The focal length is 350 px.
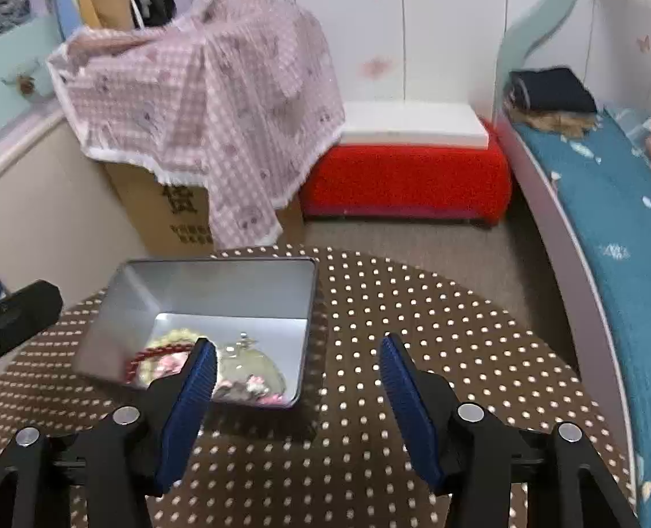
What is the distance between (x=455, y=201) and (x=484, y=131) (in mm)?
283

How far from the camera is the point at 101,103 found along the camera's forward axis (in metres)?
0.658

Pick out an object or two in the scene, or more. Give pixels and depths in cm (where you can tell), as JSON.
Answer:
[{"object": "blue cover", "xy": [645, 281]}, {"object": "silver metal tin", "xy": [232, 290], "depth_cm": 24.4}, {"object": "pink checked cloth", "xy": [209, 109], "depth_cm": 61.9}, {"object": "dark red bead bracelet", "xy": [151, 353]}]

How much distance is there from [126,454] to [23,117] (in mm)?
1019

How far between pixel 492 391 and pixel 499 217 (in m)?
1.215

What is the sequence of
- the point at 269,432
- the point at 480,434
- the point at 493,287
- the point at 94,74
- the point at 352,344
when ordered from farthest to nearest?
the point at 493,287 → the point at 94,74 → the point at 352,344 → the point at 269,432 → the point at 480,434

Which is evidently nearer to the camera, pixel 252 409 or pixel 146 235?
pixel 252 409

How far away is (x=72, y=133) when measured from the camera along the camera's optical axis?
705 mm

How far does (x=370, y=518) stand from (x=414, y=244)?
1191 mm

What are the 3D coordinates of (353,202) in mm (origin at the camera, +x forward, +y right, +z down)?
(1286, 102, -225)

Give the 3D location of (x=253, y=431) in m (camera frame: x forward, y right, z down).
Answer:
(0.193, -0.042, 0.101)

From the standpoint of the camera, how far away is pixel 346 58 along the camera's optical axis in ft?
3.999

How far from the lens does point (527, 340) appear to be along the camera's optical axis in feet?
0.747

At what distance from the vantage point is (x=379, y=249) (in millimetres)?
1290

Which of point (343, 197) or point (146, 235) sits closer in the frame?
point (146, 235)

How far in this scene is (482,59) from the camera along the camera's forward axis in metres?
1.123

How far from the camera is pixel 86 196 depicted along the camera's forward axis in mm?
794

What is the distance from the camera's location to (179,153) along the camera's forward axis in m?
0.685
